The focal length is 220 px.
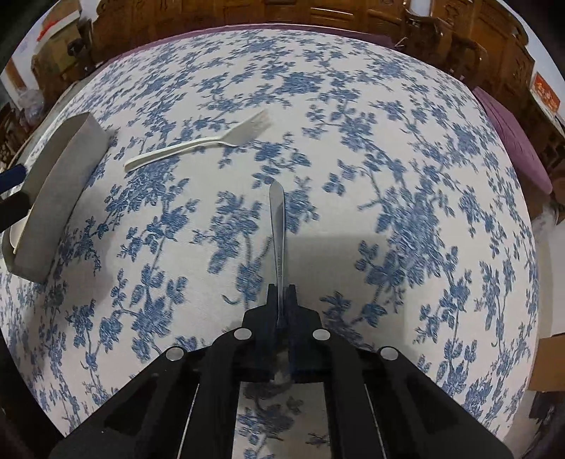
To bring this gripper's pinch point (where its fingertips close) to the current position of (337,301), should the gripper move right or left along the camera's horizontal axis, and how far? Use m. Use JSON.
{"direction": "right", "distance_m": 0.033}

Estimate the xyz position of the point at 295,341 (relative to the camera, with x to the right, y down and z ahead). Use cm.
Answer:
(0.6, 4.0, 7.8)

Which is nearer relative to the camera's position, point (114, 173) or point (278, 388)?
point (278, 388)

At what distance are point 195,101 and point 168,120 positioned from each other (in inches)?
1.59

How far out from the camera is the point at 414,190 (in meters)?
0.156

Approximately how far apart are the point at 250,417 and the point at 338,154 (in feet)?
0.674

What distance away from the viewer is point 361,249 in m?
0.139

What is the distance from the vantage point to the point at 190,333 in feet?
0.398

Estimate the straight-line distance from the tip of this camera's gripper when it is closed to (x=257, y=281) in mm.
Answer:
19

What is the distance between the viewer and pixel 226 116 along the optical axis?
0.624ft

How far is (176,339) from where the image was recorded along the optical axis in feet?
0.393

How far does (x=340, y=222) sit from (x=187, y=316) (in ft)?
0.394

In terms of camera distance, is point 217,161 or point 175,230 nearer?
point 175,230

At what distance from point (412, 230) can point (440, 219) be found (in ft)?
0.115

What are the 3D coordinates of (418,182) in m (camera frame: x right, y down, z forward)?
(0.120, -0.049, 0.159)

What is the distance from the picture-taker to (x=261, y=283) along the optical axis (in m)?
0.133

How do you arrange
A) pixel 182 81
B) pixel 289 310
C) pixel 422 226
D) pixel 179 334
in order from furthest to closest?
pixel 182 81 > pixel 422 226 > pixel 179 334 > pixel 289 310

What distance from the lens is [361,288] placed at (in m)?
0.130

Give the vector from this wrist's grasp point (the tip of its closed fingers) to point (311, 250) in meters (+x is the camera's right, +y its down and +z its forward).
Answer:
(0.018, -0.029, 0.011)

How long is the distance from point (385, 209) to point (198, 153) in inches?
6.42

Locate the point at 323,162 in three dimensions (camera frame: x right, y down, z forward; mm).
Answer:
(34, -61, 165)

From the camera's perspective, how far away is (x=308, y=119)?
18.5 centimetres

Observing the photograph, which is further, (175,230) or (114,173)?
(114,173)

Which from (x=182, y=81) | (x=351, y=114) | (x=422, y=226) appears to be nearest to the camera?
(x=422, y=226)

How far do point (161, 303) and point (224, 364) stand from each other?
0.091 metres

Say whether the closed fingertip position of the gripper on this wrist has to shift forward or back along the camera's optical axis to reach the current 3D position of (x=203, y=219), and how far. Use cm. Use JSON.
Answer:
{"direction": "forward", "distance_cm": 2.0}

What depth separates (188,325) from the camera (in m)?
0.123
